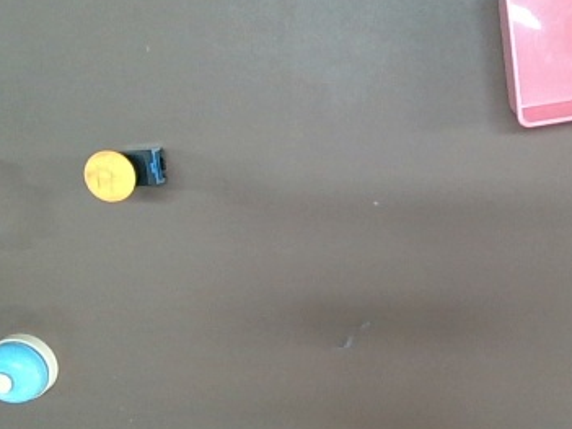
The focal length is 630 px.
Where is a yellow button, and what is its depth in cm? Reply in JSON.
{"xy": [110, 175], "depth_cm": 47.6}
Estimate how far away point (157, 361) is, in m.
0.603
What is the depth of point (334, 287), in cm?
57.7
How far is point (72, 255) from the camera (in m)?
0.576
